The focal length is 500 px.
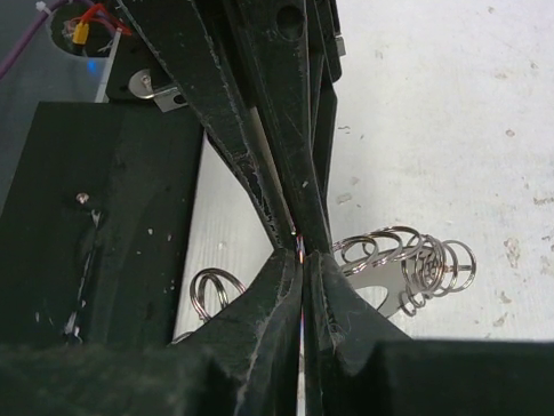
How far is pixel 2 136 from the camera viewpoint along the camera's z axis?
1.319ft

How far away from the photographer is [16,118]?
0.409 metres

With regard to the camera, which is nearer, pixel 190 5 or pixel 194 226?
pixel 190 5

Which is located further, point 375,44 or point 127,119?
point 375,44

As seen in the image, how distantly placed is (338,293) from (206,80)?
0.075 meters

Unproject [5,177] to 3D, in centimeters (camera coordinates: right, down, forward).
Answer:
(-20.3, -2.3, 38.4)

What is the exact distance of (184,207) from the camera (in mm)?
364

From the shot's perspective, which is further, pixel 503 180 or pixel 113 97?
pixel 113 97

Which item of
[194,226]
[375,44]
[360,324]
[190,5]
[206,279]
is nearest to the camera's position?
[360,324]

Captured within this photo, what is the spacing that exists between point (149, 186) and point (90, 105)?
3.66 inches

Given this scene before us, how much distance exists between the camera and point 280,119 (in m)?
0.148

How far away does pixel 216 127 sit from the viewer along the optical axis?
0.149 metres

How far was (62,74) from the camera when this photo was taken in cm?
42.8

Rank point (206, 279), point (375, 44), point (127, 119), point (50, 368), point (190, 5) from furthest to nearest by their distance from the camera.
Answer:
point (375, 44) > point (127, 119) > point (206, 279) > point (190, 5) > point (50, 368)

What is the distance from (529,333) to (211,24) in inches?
11.02

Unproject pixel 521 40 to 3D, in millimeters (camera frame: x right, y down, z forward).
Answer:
(216, -148, 421)

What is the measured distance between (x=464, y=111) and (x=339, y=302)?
33.5cm

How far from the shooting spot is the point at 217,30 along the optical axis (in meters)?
0.144

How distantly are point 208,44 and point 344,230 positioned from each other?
8.95 inches

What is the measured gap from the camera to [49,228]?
36.1 cm

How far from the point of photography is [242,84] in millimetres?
152

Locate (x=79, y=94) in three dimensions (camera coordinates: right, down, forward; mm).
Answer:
(-162, -94, 418)

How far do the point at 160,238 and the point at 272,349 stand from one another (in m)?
0.283
